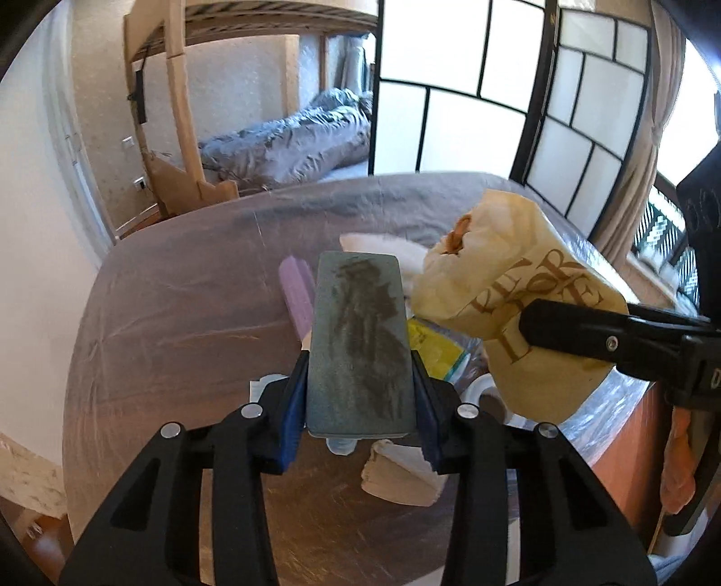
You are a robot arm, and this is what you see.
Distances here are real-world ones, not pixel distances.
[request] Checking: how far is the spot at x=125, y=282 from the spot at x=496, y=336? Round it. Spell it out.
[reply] thirty-four centimetres
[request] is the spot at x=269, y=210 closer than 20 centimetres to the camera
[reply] no
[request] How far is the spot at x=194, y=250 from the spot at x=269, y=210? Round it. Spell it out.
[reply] ten centimetres
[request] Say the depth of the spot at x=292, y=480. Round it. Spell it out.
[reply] thirteen centimetres
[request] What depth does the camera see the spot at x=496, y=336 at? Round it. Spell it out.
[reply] eleven centimetres
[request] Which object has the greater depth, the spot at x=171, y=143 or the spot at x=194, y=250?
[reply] the spot at x=171, y=143
